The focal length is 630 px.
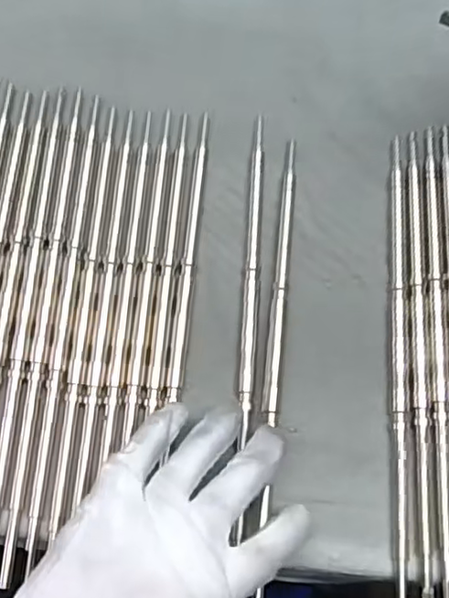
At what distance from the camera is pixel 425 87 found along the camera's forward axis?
1.310ft

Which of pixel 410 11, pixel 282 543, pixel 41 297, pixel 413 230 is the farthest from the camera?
pixel 410 11

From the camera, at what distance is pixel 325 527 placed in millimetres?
321

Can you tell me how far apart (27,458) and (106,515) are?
64 mm

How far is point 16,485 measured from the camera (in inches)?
11.61

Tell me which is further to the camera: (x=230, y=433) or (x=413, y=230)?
(x=413, y=230)

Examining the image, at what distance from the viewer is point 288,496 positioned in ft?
1.050

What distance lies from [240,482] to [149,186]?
0.546ft

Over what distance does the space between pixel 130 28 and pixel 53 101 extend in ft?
0.203

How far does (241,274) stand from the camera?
350 millimetres

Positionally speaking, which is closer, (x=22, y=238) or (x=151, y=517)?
(x=151, y=517)

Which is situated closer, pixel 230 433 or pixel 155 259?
pixel 230 433

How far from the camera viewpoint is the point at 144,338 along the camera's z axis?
327 mm

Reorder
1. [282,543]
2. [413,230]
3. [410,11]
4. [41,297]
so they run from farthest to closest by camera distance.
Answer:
[410,11] > [413,230] > [41,297] > [282,543]

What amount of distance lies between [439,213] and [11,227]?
232 millimetres

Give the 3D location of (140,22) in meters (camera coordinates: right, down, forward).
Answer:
(-0.049, -0.152, 0.383)

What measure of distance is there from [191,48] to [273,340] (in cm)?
17.3

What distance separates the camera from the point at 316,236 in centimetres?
36.9

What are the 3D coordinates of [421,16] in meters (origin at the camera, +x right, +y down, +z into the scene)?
(0.109, -0.157, 0.413)

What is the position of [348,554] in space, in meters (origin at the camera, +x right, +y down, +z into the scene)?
(0.064, 0.131, 0.318)

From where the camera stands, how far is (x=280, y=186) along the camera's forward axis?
14.53 inches

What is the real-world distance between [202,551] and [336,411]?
4.62 inches

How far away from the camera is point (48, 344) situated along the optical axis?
31.7 cm
